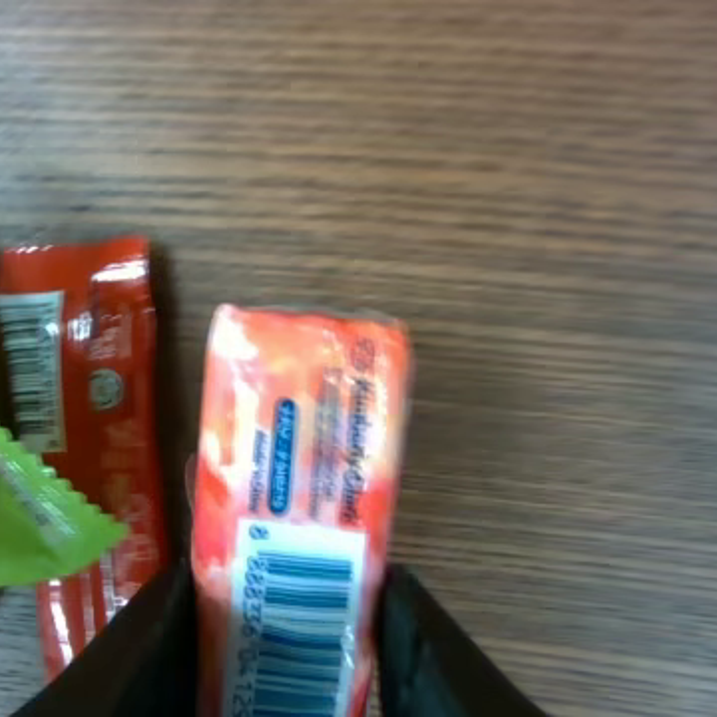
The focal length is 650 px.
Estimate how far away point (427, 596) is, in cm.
8.0
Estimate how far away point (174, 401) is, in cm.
13.5
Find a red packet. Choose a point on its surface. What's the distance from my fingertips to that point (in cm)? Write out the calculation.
Where the fingertips would meet: pixel (283, 594), depth: about 9.5 cm
Red packet: pixel (305, 369), depth: about 8.0 cm
Forward = object depth - fingertip depth = 8.0 - 9.5 = -1.5 cm
Right of the fingertips: about 0.3 cm
Down from the fingertips: about -3.3 cm
Total distance = sqrt(forward^2 + right^2 + down^2) = sqrt((-1.5)^2 + 0.3^2 + (-3.3)^2) = 3.6 cm
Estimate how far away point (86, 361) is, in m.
0.127
